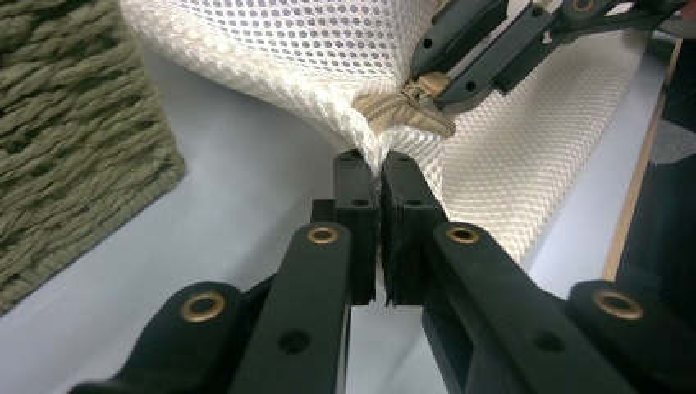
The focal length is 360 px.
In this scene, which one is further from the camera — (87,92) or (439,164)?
(439,164)

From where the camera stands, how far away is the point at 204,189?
14.4cm

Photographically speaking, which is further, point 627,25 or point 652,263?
point 652,263

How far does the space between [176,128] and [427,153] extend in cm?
11.0

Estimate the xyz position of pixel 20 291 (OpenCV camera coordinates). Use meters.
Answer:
(-0.100, 0.029, 0.108)

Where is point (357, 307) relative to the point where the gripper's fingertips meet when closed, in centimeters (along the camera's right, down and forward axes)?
(-0.2, 4.5, 2.1)

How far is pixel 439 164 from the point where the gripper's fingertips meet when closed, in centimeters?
3.0

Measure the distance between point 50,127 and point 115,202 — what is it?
3.5cm

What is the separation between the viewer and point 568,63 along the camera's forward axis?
205 mm

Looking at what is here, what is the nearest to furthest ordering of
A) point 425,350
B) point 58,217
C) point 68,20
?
point 68,20, point 58,217, point 425,350

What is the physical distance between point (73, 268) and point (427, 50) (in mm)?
138

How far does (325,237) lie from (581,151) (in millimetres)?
161

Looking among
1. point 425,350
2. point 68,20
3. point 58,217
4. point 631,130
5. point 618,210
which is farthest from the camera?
point 631,130

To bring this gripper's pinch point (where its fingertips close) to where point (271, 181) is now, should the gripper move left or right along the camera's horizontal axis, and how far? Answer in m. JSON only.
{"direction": "left", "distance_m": 0.037}

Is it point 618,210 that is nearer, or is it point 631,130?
point 618,210

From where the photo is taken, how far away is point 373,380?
0.386ft

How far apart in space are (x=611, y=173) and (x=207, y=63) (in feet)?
0.662

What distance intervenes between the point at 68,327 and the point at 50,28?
3.45 inches

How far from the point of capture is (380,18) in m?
0.116

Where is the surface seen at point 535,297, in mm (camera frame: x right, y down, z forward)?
(30, 16, 56)

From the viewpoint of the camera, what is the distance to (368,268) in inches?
3.25

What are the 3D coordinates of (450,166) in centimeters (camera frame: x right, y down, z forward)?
(4.6, -1.4, 16.0)

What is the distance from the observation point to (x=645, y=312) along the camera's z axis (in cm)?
5.6

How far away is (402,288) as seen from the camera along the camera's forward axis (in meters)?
0.083

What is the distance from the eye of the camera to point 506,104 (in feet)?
0.614

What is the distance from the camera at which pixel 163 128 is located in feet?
0.385

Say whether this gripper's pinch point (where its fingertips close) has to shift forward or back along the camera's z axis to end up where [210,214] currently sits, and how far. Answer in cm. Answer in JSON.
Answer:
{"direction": "forward", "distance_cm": 3.1}
